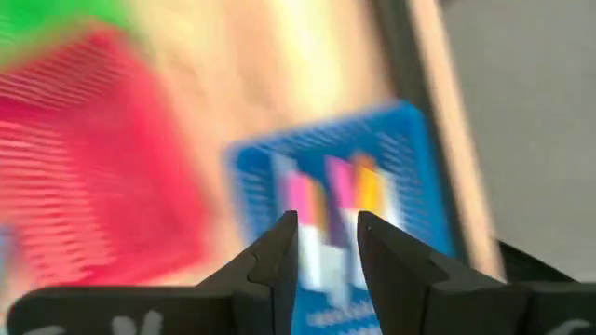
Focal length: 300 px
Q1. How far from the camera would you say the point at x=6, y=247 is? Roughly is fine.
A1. Approximately 24 cm.

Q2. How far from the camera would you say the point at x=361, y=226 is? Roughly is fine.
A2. Approximately 10 cm.

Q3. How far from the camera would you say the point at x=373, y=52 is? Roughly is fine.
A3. Approximately 23 cm.

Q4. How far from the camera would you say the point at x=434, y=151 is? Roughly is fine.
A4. Approximately 21 cm.

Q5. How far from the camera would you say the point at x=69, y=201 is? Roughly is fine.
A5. Approximately 24 cm.

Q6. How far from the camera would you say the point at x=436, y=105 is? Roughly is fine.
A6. Approximately 21 cm.

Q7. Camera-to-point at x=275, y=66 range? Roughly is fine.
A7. Approximately 23 cm.

